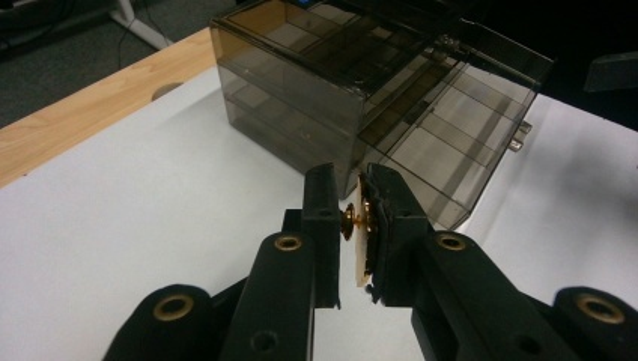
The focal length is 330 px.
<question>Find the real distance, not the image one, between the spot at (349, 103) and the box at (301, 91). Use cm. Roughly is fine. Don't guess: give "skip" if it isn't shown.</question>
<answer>My estimate is 4 centimetres.</answer>
